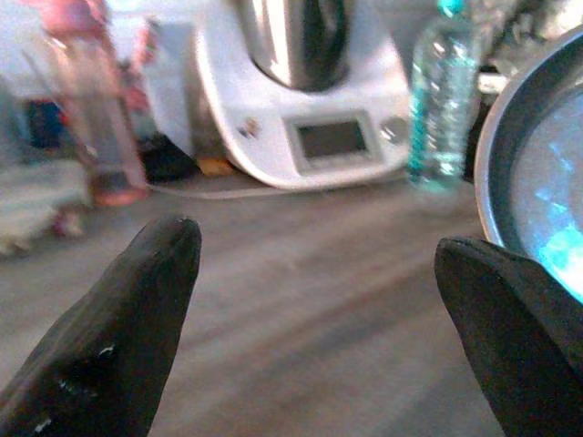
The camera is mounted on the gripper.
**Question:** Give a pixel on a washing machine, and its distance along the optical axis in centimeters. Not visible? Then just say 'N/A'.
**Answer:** N/A

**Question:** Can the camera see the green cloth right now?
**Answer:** no

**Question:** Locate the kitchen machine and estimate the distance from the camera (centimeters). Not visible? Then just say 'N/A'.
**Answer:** (300, 99), 50.3cm

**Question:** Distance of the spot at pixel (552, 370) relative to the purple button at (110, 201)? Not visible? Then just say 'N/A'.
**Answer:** N/A

